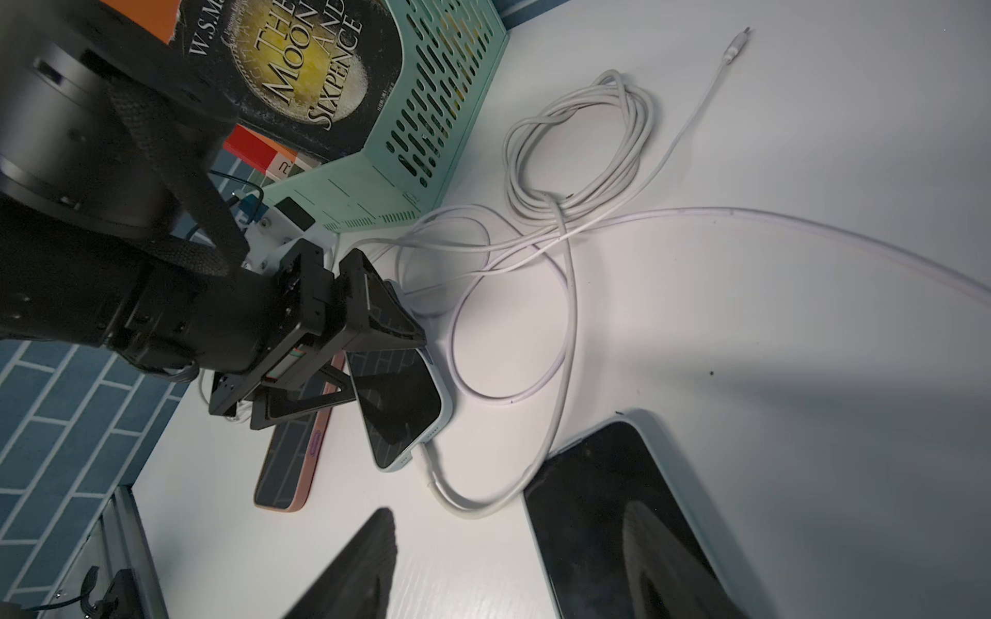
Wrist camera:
Query: What is the forward (approach-axis) distance from the jaw tips to the black gold-lettered book seen at (304,61)?
A. 316 millimeters
B. 198 millimeters
C. 124 millimeters
Result: A. 316 millimeters
Query: How far is it from the fingertips to the connector seen at (741,37)?
A. 324 millimeters
B. 191 millimeters
Result: A. 324 millimeters
Query: Given the gripper's current pointing direction, how far ahead of the fingertips is the phone seen at (404,398)?
A. 89 millimeters
B. 147 millimeters
Result: B. 147 millimeters
